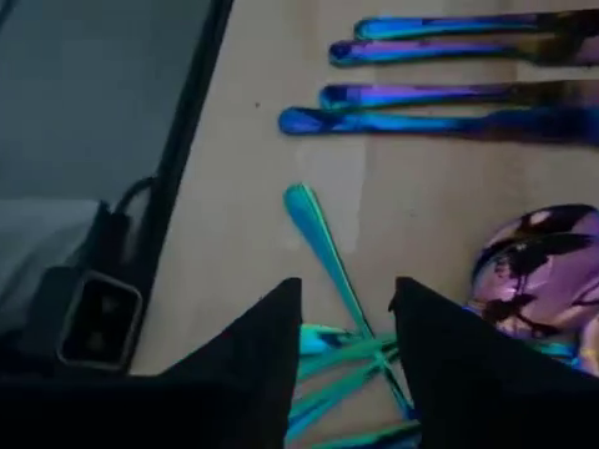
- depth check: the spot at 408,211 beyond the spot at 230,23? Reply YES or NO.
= NO
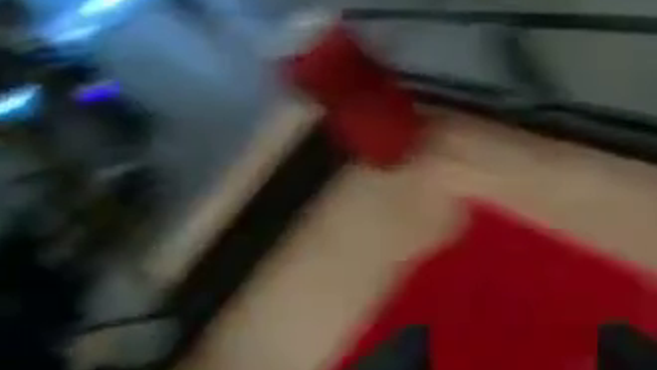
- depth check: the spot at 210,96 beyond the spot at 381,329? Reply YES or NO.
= YES
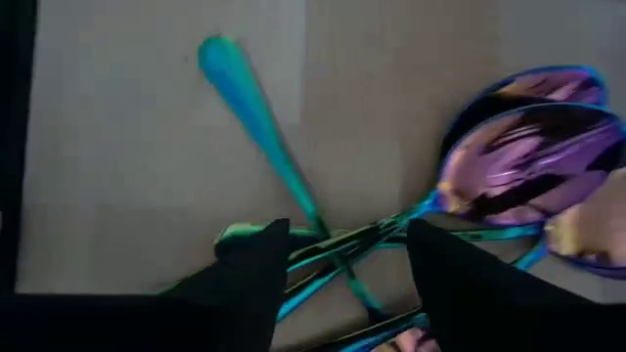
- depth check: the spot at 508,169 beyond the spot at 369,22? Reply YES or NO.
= NO
